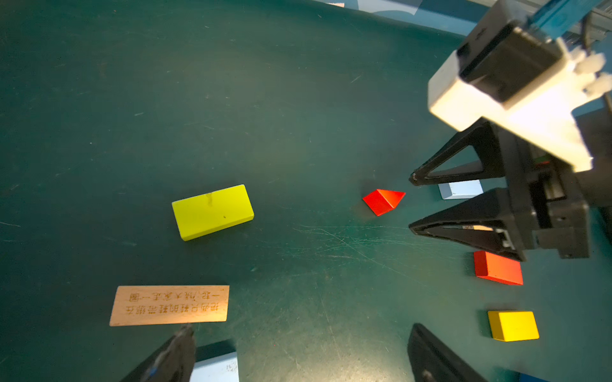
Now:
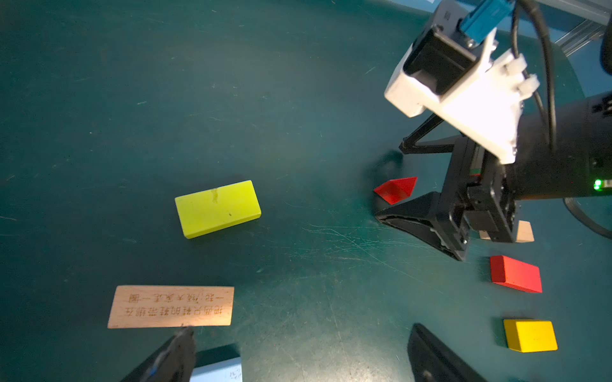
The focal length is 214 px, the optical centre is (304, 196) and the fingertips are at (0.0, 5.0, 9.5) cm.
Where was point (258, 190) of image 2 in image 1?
[251, 194]
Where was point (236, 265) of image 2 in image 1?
[231, 265]
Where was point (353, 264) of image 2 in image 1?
[343, 261]
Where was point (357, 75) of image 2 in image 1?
[344, 84]
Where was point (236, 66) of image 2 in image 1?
[229, 77]
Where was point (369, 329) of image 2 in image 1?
[359, 323]
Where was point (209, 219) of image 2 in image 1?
[204, 222]
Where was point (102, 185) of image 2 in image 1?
[102, 192]
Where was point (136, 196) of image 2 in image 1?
[135, 202]
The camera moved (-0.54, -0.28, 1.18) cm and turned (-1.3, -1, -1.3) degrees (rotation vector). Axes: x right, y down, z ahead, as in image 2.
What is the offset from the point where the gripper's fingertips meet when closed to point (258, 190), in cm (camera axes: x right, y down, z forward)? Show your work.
Same point in image 1: (251, 194)
Lens distortion: small
Without the rotation = (251, 194) rotated by (1.3, 1, 1.3) degrees = (255, 188)
Shift in x = 255 - 258 = -3 px, too small to triangulate
Depth: about 19.1 cm
Right of the camera = (x - centre x) * depth / focal length = (258 - 304) * 19.1 / 214 = -4.1 cm
Down from the camera = (y - centre y) * depth / focal length = (190 - 196) * 19.1 / 214 = -0.5 cm
From the fingertips = (right, down, depth) - fingertips = (-4.1, -0.5, 19.1) - (0.0, 5.0, 9.5) = (-4.1, -5.5, 9.6) cm
Between the fingers? no
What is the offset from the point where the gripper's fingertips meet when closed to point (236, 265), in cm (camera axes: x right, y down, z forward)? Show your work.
Same point in image 1: (231, 265)
Lens distortion: small
Without the rotation = (231, 265) rotated by (1.3, 1, 1.3) degrees = (234, 258)
Shift in y = 258 - 265 = -7 px, too small to triangulate
Depth: about 17.1 cm
Right of the camera: about -5.4 cm
Down from the camera: about 5.2 cm
From the fingertips = (right, down, depth) - fingertips = (-5.4, 5.2, 17.1) - (0.0, 5.0, 9.5) = (-5.4, 0.2, 7.6) cm
Between the fingers? no
